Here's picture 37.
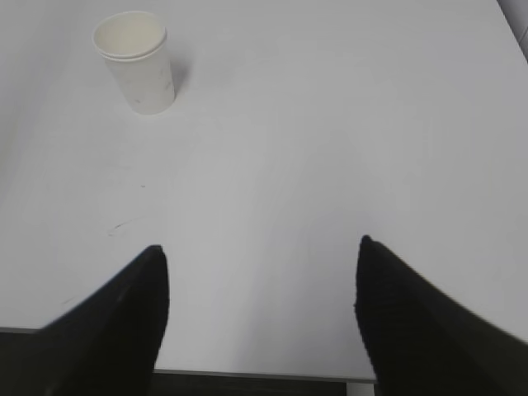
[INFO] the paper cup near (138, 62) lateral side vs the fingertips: left
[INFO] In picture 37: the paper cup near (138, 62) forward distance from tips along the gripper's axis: 0.31 m
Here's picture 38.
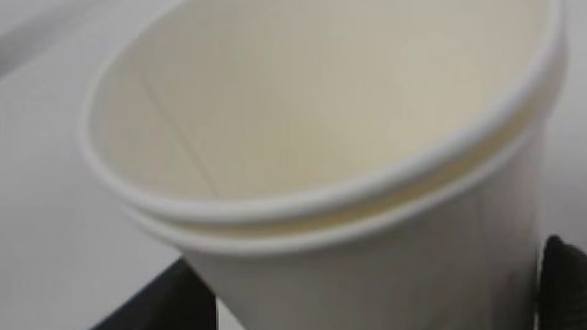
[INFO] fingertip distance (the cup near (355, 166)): 0.03 m
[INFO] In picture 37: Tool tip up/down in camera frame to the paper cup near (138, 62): up
